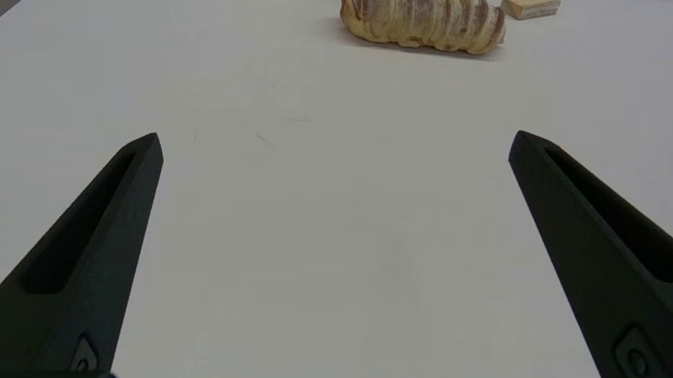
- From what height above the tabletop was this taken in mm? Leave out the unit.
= 195
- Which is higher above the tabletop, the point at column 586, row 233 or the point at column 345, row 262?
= point at column 586, row 233
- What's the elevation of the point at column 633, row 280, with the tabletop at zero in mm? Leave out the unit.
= 134
